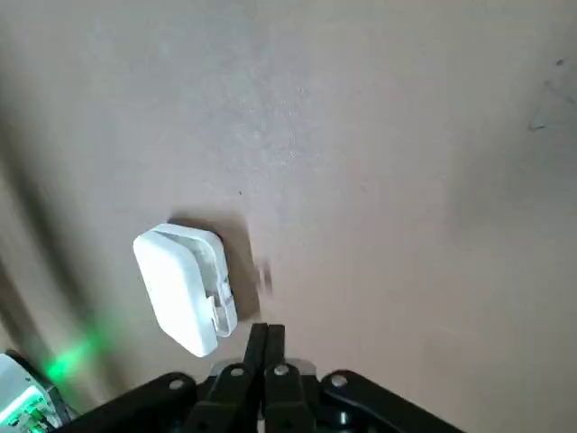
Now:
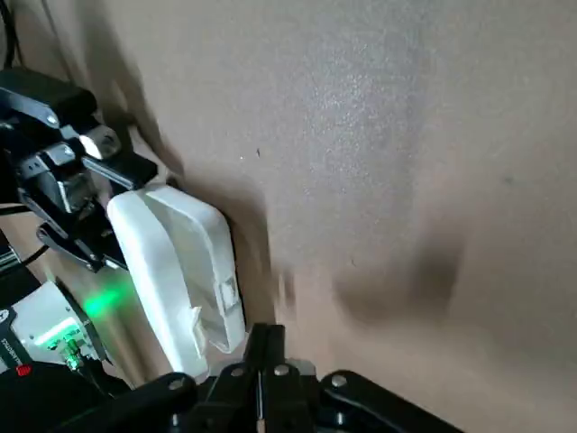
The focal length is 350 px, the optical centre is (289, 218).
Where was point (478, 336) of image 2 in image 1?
[373, 267]
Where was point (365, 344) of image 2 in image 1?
[319, 295]
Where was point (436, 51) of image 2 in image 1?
[325, 137]
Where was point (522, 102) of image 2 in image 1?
[361, 155]
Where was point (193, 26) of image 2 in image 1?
[194, 125]
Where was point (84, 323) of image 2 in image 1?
[47, 389]
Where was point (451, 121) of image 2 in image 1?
[337, 165]
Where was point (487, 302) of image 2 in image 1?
[372, 247]
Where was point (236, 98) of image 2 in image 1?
[224, 163]
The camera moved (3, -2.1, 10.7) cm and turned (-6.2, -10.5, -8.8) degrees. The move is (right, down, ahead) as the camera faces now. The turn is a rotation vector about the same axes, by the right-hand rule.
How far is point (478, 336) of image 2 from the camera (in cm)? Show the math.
In image 1: (373, 267)
Lens distortion: small
Corrected for the turn = (373, 267) rotated by (6.2, 10.5, 8.8) degrees = (437, 249)
Disparity in y = 249 - 336 = -87 px
Pixels from centre = 249 - 218 = 31 px
Depth = (focal length * move down - pixels from centre * move ahead) / disparity = (350 * (-2.1) - 31 * 10.7) / (-87) = (-735 - 331.7) / (-87) = -1066.7 / (-87) = 12.3 cm
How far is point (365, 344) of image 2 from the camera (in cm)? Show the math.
In image 1: (319, 295)
Lens distortion: small
Corrected for the turn = (319, 295) rotated by (6.2, 10.5, 8.8) degrees = (374, 266)
Disparity in y = 266 - 344 = -78 px
Pixels from centre = 266 - 218 = 48 px
Depth = (focal length * move down - pixels from centre * move ahead) / disparity = (350 * (-2.1) - 48 * 10.7) / (-78) = (-735 - 513.6) / (-78) = -1248.6 / (-78) = 16.0 cm
